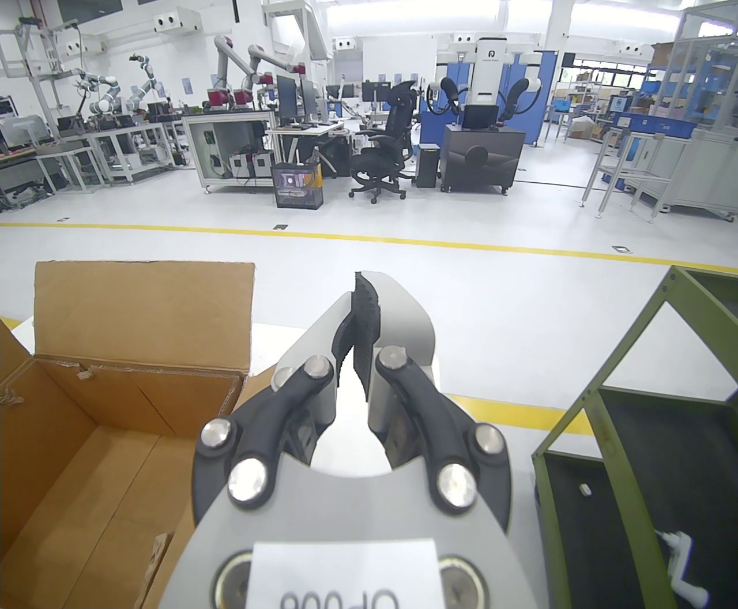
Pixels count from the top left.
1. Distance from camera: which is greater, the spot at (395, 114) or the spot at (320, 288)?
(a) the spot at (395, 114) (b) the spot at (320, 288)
(a) the spot at (395, 114)
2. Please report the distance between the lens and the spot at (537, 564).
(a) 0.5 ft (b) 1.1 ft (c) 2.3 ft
(c) 2.3 ft
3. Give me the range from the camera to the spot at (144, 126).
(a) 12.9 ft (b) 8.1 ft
(a) 12.9 ft
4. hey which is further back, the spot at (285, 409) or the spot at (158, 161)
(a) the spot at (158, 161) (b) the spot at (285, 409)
(a) the spot at (158, 161)
